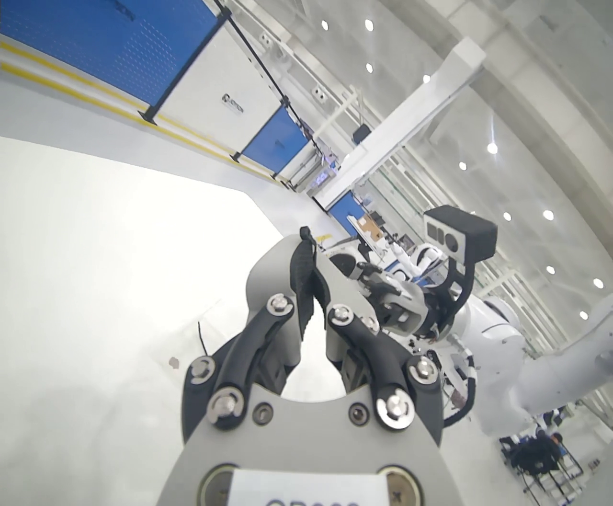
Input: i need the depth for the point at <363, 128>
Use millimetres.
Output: 4907
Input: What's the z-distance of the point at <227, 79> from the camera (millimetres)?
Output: 2345
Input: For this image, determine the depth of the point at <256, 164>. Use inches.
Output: 152.7
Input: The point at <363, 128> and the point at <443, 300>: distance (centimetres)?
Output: 550.8
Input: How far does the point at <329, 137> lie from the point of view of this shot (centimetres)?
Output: 535.5
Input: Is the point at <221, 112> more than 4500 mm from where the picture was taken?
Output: no
